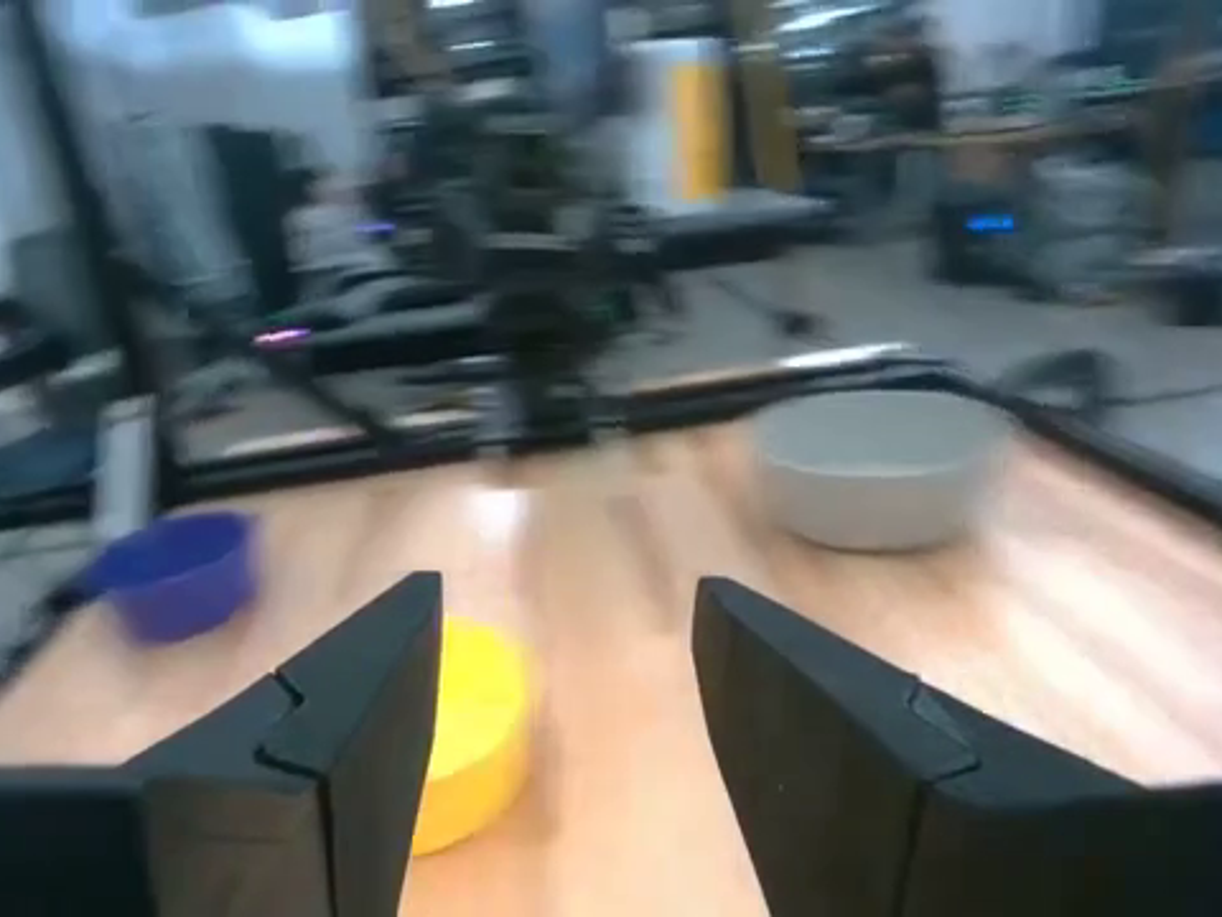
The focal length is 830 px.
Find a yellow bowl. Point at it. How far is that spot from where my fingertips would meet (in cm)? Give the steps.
Where the fingertips would meet: pixel (588, 604), depth ≈ 10.9 cm
Yellow bowl: pixel (482, 701), depth ≈ 38.7 cm
Forward = object depth − fingertip depth = 38.7 − 10.9 = 27.8 cm
Right of the fingertips ≈ -2.3 cm
Down from the fingertips ≈ 9.3 cm
Distance = √(forward² + right² + down²) = √(27.8² + (-2.3)² + 9.3²) = 29.4 cm
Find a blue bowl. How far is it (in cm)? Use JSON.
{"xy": [184, 546], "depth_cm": 59.4}
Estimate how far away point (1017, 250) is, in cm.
427.3
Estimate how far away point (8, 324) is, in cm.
77.9
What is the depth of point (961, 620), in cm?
42.5
